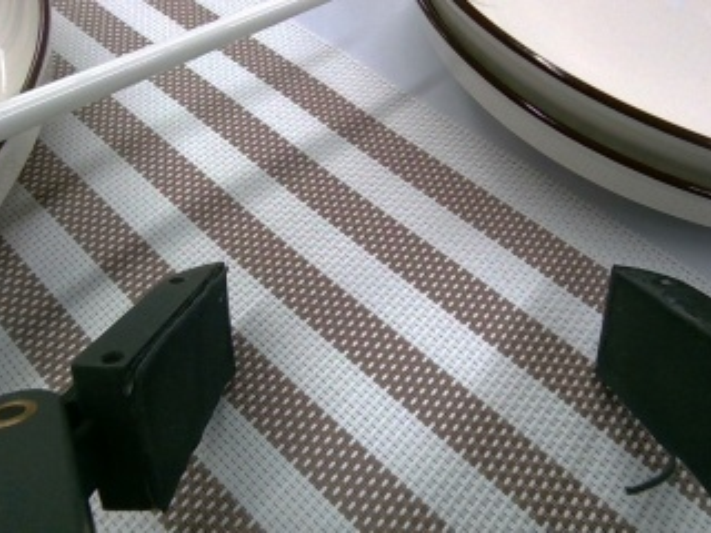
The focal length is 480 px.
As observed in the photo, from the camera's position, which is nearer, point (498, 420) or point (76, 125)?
point (498, 420)

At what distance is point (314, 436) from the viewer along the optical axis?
0.094 m

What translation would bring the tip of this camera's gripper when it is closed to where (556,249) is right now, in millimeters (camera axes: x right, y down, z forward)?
(35, -12, 1)

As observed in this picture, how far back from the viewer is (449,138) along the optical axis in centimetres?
13.2

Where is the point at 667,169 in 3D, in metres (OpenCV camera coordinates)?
(0.057, -0.018, 0.085)

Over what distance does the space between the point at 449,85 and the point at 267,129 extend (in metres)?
0.055

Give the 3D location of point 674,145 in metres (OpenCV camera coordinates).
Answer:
(0.054, -0.021, 0.079)

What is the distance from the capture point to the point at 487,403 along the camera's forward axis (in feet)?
0.318

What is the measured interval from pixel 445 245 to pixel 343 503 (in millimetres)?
60

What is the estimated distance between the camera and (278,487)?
0.296 ft

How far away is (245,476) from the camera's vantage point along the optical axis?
91 mm

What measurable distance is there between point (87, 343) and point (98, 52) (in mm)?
97

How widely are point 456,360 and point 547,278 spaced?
30 mm

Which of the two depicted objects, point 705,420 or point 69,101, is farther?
point 69,101

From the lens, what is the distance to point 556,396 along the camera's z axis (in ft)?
0.319

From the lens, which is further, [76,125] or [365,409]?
[76,125]

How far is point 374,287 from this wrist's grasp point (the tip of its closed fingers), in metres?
0.010

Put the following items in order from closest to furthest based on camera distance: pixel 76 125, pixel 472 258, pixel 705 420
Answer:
pixel 705 420
pixel 472 258
pixel 76 125

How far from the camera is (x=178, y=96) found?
0.141 metres

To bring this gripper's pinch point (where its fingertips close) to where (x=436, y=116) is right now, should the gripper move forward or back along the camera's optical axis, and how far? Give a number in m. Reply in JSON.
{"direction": "forward", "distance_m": 0.023}

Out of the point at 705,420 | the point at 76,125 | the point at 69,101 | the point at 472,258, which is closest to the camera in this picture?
the point at 705,420

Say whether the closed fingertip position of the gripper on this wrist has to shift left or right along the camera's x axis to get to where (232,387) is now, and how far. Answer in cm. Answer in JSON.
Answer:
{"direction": "left", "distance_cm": 3.9}

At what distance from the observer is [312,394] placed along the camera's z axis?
98mm

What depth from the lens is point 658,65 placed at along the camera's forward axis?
132 mm

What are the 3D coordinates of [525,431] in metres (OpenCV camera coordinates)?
(0.034, 0.033, 0.094)

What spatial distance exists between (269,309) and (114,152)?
2.55 inches
